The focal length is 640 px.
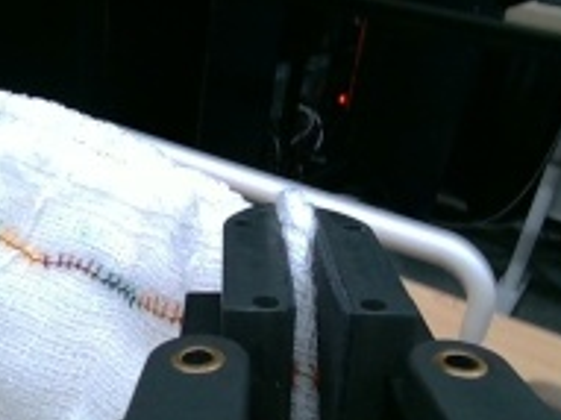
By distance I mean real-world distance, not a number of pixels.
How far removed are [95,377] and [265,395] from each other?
39 mm

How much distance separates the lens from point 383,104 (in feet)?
6.499

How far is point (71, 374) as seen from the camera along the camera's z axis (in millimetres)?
101

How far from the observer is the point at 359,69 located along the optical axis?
210.6 centimetres

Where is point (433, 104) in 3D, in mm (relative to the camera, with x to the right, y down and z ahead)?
(383, -266, 1656)

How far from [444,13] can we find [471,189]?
1078mm

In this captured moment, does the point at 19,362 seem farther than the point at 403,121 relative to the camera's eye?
No

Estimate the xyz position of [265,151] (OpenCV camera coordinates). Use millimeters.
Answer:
(-42, -155, 1714)

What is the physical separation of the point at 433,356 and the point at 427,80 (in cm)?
169.7

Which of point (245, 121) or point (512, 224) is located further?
point (512, 224)

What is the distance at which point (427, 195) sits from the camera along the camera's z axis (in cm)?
165.3

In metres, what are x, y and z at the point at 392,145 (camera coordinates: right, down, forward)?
(0.321, -0.186, 1.892)

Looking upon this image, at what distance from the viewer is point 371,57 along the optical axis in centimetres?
206.8

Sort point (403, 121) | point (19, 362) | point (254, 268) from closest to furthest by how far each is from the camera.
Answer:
point (254, 268), point (19, 362), point (403, 121)

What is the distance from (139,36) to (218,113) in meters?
0.253

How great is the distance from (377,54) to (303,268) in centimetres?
203.0

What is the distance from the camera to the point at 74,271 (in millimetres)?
126

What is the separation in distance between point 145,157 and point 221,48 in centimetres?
133.5

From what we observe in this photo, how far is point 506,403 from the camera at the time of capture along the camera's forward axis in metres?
0.061

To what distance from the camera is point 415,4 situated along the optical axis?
1084mm

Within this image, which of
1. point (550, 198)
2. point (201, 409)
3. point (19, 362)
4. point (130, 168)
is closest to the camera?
point (201, 409)

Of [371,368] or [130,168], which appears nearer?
[371,368]

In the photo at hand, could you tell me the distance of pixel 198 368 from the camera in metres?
0.066
